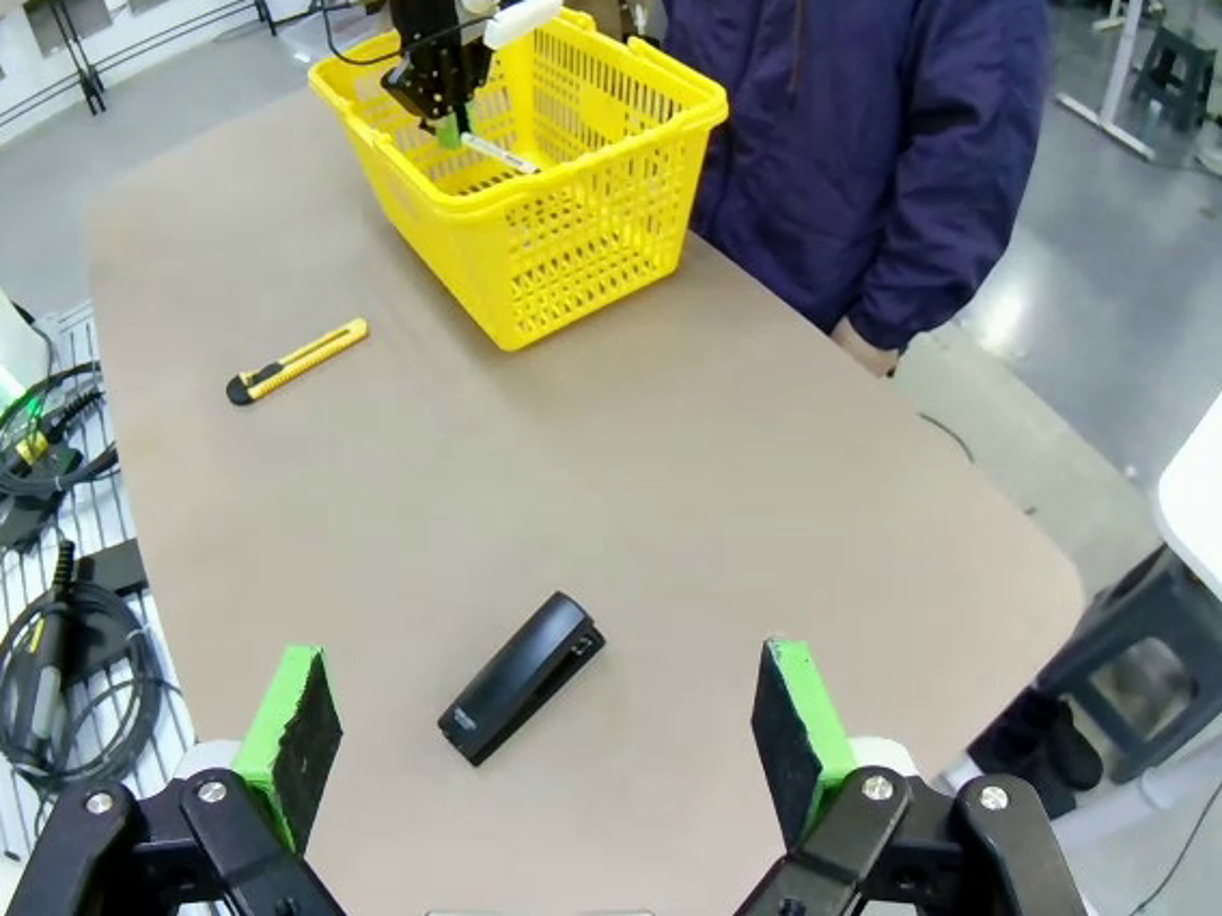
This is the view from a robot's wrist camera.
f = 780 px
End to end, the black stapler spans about 11.2 centimeters.
